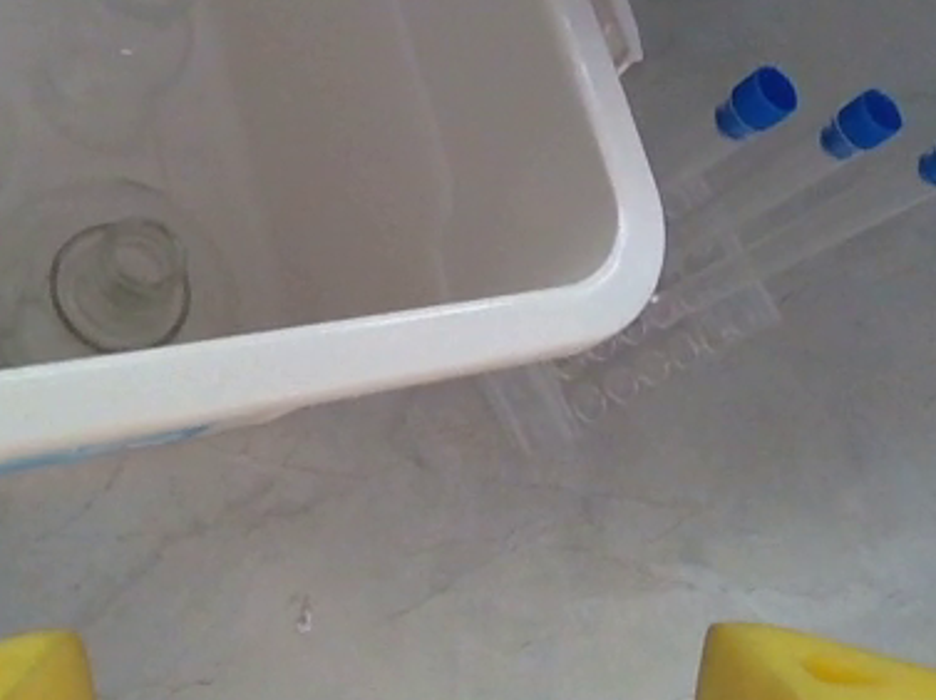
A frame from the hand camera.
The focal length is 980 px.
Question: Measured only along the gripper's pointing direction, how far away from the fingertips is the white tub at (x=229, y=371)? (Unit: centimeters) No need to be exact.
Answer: Around 7 cm

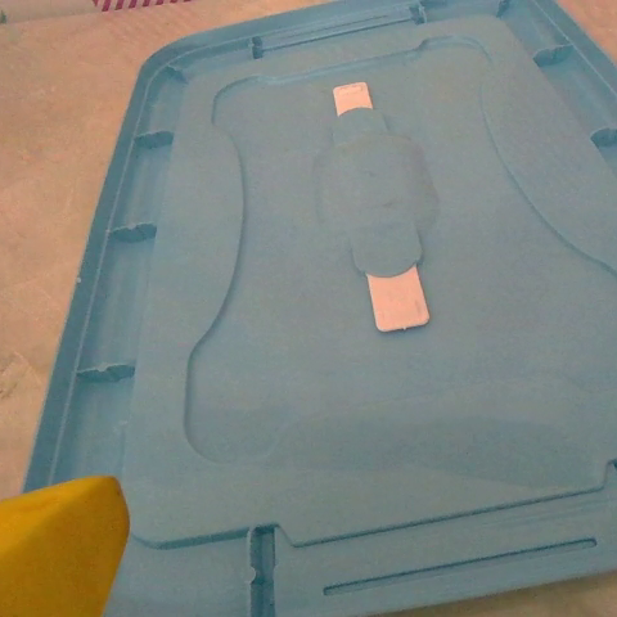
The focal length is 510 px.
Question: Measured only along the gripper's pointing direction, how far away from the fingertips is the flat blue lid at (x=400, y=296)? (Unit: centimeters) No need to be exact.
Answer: Around 10 cm

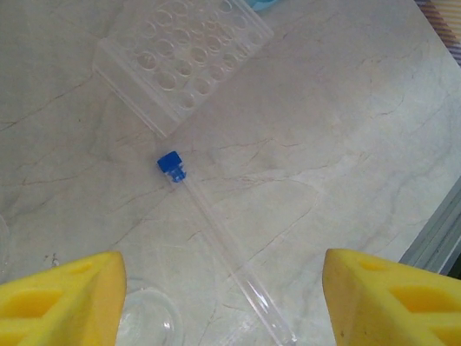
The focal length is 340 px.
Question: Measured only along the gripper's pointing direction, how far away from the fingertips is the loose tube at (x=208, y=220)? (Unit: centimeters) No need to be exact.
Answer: Around 13 cm

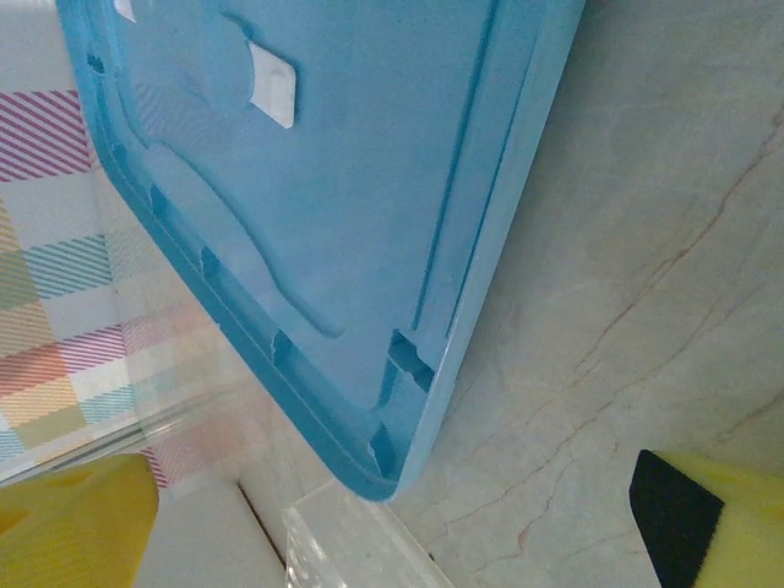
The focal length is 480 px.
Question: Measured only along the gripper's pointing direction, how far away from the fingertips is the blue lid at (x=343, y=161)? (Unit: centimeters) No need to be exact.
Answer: Around 7 cm

